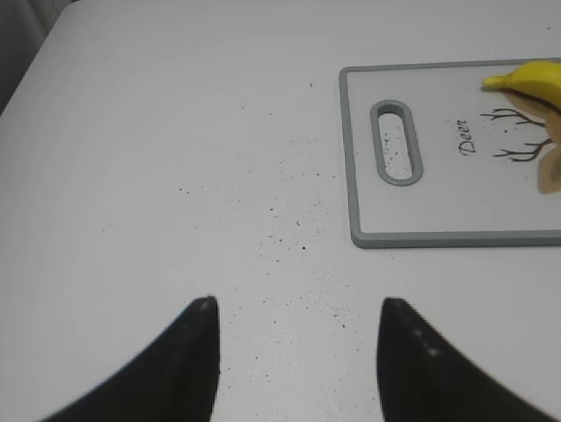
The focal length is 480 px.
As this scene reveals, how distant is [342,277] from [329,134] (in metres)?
0.160

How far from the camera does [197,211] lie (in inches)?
16.79

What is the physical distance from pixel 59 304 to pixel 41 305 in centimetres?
1.4

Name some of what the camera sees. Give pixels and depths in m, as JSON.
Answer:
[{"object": "board", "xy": [444, 238], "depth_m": 0.381}]

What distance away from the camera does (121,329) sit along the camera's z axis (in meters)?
0.365

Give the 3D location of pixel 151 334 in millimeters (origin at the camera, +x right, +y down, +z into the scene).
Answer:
(-95, 91, 360)

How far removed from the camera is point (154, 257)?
15.81 inches

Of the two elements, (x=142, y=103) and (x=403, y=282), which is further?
(x=142, y=103)

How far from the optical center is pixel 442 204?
407 millimetres

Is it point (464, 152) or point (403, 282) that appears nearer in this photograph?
point (403, 282)

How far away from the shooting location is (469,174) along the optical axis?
42.4 centimetres

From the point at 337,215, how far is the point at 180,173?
0.155 metres

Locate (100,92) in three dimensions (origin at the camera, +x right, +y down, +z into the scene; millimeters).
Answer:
(-198, -130, 538)

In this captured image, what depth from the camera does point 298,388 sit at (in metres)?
0.328

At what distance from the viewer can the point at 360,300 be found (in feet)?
1.191

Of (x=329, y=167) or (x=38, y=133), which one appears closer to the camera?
(x=329, y=167)

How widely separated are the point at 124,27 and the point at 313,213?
0.383m

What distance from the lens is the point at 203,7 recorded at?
0.629m
